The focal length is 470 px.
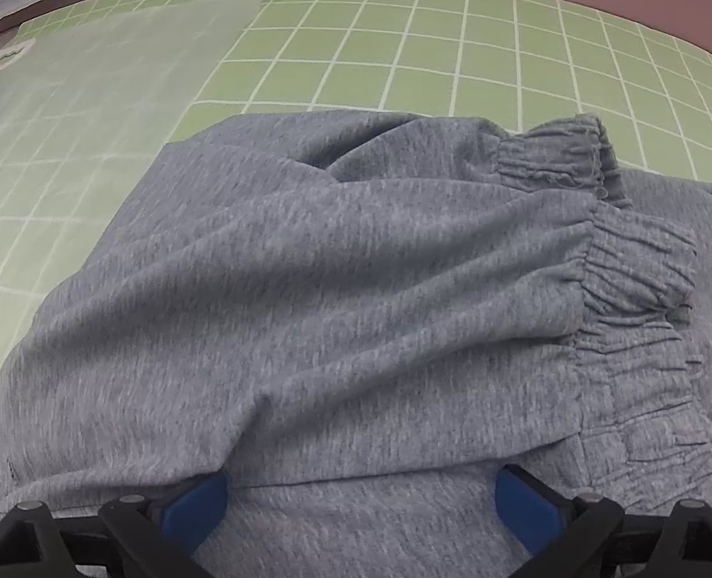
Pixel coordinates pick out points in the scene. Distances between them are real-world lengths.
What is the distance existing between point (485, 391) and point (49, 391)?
145mm

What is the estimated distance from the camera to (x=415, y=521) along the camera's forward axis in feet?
0.423

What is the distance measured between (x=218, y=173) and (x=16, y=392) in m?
0.113

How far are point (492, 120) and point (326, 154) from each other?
4.25 inches

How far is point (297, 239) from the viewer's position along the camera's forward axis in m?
0.139

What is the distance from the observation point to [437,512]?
12.9 centimetres

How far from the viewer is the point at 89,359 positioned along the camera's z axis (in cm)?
13.9

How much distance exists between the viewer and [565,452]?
12.2 cm

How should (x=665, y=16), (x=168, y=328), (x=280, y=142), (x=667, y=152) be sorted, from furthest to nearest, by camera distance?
(x=665, y=16) → (x=667, y=152) → (x=280, y=142) → (x=168, y=328)

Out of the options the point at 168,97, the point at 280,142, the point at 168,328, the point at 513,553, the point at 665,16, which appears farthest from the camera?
the point at 665,16

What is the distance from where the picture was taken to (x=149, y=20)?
33.8cm

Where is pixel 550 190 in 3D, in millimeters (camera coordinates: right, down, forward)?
(68, -37, 154)

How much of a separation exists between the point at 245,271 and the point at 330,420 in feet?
0.168

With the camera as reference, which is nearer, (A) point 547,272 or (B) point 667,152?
(A) point 547,272

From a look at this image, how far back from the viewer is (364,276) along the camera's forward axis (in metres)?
0.144

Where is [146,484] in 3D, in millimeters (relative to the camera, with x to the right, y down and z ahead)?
(-62, 55, 118)

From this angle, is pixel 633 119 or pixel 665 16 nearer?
pixel 633 119

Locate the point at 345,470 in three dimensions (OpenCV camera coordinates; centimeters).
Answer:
(-0.3, 5.3, 13.1)

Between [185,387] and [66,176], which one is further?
[66,176]

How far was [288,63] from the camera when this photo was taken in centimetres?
27.5

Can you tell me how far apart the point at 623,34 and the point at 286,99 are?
0.927 ft

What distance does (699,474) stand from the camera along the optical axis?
0.106 metres

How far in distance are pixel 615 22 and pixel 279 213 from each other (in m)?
0.367
